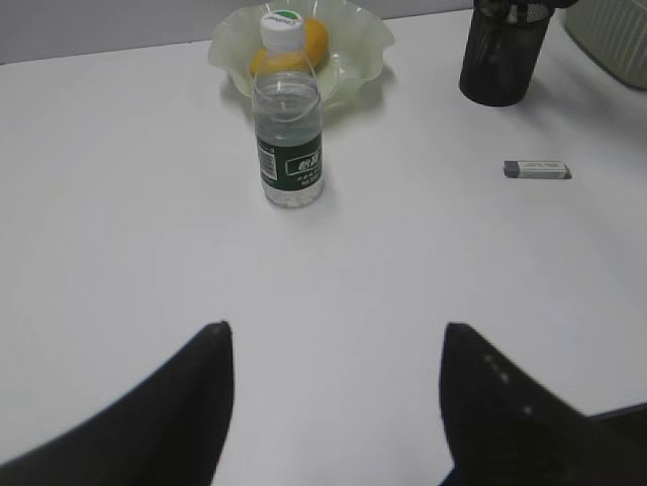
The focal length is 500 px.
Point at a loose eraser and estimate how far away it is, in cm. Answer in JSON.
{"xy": [537, 169], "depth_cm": 49.1}
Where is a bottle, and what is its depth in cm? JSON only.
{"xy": [288, 122], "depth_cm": 40.3}
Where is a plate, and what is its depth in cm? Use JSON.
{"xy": [368, 39], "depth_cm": 59.6}
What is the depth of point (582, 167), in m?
0.507
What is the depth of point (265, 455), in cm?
32.9
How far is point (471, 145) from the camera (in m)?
0.532
